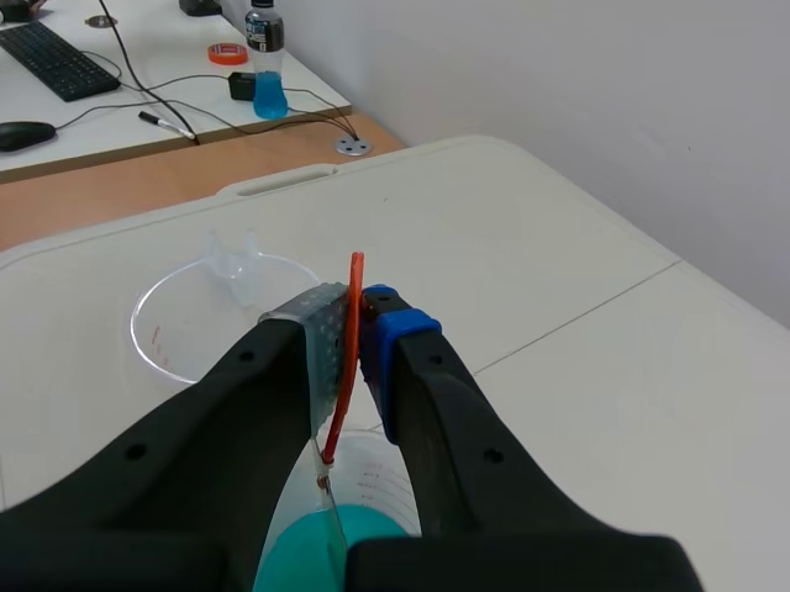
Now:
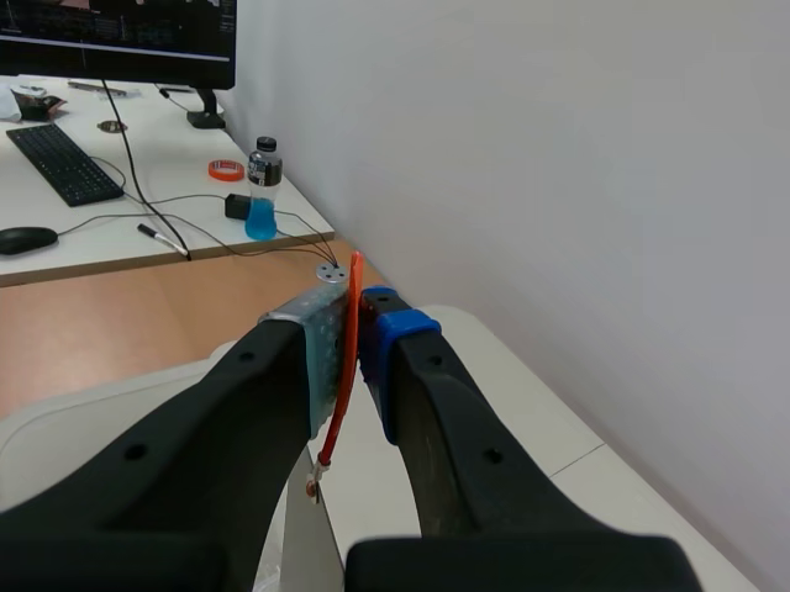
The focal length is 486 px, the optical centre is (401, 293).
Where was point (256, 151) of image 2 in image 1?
[251, 10]
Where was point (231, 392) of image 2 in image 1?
on the gripper
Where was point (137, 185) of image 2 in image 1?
[134, 75]
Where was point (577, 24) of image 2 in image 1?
out of view
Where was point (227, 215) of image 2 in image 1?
[233, 97]
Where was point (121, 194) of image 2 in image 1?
[118, 85]
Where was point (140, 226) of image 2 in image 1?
[141, 114]
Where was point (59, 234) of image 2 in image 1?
[57, 128]
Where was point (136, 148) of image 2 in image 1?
[129, 40]
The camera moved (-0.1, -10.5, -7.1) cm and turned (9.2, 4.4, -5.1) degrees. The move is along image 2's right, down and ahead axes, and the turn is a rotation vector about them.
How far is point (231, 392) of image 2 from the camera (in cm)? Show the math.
Same point in image 1: it moves with the camera, so can't triangulate
Depth ~ 7.7 cm
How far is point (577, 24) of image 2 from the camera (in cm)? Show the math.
Same point in image 1: out of view, so can't triangulate
Depth ~ 61.6 cm
